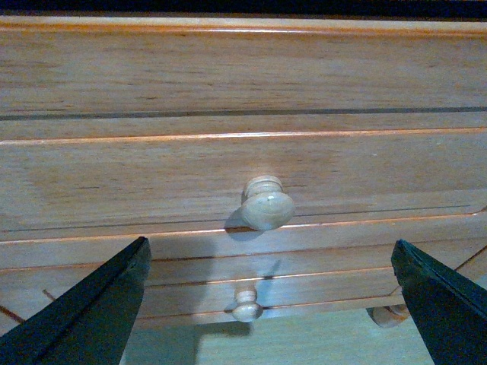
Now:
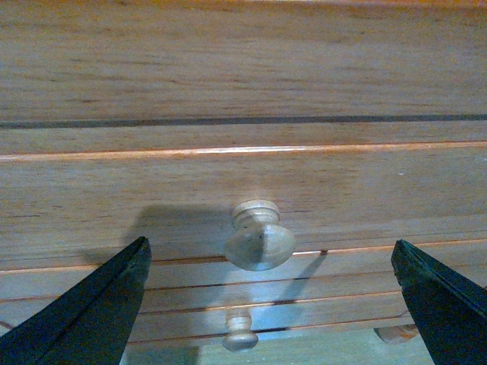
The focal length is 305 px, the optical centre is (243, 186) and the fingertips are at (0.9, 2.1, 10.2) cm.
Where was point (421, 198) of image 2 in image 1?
[393, 175]
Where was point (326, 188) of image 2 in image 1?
[317, 166]
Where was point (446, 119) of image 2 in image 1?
[404, 112]
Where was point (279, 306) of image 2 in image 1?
[281, 280]
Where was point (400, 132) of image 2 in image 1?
[371, 121]
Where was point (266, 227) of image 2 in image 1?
[272, 193]
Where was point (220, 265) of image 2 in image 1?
[233, 235]
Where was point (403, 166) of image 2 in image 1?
[376, 148]
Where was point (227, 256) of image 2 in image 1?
[241, 221]
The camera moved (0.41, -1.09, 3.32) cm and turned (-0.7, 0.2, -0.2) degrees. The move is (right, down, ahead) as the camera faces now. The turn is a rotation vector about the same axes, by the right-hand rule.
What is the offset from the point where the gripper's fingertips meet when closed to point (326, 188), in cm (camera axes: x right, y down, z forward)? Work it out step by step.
In image 1: (317, 166)
Lens distortion: small
With the camera's turn undone = (317, 166) rotated by (0.7, -0.2, 0.2) degrees = (316, 163)
Shift in y = 163 - 188 = -25 px
Pixels from centre = 163 - 186 = -23 px
Depth = (focal length × move down - pixels from centre × move ahead) / shift = (305 × (-1.09) - (-23) × 3.32) / (-25) = (-332.45 - (-76.36)) / (-25) = -256.09 / (-25) = 10.2 cm
Right of the camera = (x - centre x) × depth / focal length = (326 - 243) × 10.2 / 305 = 2.8 cm
Down from the camera = (y - centre y) × depth / focal length = (188 - 186) × 10.2 / 305 = 0.1 cm
Offset = (right, down, depth) - fingertips = (2.8, 0.1, 10.2) - (0.9, 2.1, 10.2) = (1.9, -2.0, 0.0) cm
Would closing now pinch that exact spot? no
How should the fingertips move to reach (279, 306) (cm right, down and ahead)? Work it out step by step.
In image 1: (281, 280)
Lens distortion: small
With the camera's turn undone = (281, 280) rotated by (0.7, -0.2, 0.2) degrees = (279, 276)
Shift in y = 276 - 306 = -30 px
Pixels from centre = 276 - 186 = 90 px
Depth = (focal length × move down - pixels from centre × move ahead) / shift = (305 × (-1.09) - 90 × 3.32) / (-30) = (-332.45 - 298.8) / (-30) = -631.25 / (-30) = 21.0 cm
Right of the camera = (x - centre x) × depth / focal length = (279 - 243) × 21.0 / 305 = 2.5 cm
Down from the camera = (y - centre y) × depth / focal length = (306 - 186) × 21.0 / 305 = 8.3 cm
Offset = (right, down, depth) - fingertips = (2.5, 8.3, 21.0) - (0.9, 2.1, 10.2) = (1.6, 6.2, 10.8) cm
Would closing now pinch that exact spot? no
